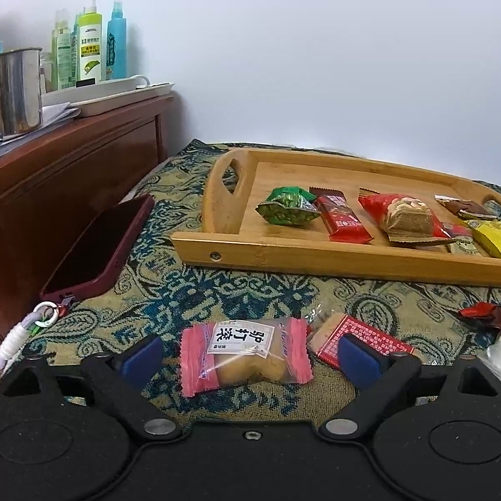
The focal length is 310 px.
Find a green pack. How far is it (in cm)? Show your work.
Position in the image: (289, 207)
Endpoints: (256, 206), (315, 206)
Size in the image = 315 - 256 = 59 px
True size ≈ 4.7 cm
Depth = focal length * true size / size in the image = 310 * 4.7 / 59 = 24.7 cm
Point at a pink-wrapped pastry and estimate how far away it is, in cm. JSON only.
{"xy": [246, 355], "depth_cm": 14.3}
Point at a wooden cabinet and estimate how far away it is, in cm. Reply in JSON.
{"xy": [5, 200], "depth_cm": 18.2}
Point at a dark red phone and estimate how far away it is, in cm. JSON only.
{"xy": [96, 249], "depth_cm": 25.9}
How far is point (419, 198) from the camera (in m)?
0.347
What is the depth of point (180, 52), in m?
0.517
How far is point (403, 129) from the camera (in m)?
0.558
